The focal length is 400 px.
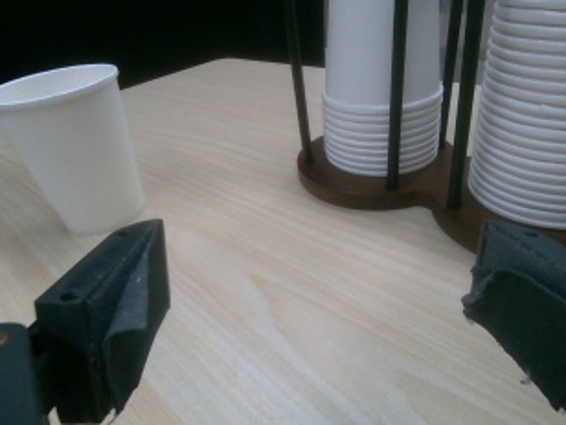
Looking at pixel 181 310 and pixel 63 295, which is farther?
pixel 181 310

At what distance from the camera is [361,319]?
174 mm

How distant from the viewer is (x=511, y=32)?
0.550ft

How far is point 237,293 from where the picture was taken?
7.73 inches

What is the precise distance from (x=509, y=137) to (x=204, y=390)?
0.173 meters

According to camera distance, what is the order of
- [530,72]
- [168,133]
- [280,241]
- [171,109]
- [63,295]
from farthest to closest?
[171,109] → [168,133] → [280,241] → [530,72] → [63,295]

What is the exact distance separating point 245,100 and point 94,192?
0.247 m

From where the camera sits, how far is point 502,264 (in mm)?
85

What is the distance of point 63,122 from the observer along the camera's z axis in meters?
0.214

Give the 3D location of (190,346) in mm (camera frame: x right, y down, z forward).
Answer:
(-40, 58, 173)

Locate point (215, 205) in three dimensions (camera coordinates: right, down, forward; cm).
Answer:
(-4.5, -0.5, 26.9)

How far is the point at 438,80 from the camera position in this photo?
236 mm

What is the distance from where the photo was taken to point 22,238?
0.265 metres

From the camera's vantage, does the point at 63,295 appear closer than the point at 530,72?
Yes

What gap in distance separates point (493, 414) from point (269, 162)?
0.737 ft

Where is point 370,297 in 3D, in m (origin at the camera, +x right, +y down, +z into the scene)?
(0.040, 0.039, 0.184)

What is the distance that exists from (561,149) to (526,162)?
1.5cm

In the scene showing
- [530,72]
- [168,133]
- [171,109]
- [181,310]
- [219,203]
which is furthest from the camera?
[171,109]

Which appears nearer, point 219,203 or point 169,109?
point 219,203

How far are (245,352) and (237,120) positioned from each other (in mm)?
279

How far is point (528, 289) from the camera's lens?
0.246 feet

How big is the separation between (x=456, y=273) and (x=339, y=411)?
0.294 feet

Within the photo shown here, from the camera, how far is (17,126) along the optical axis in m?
0.211
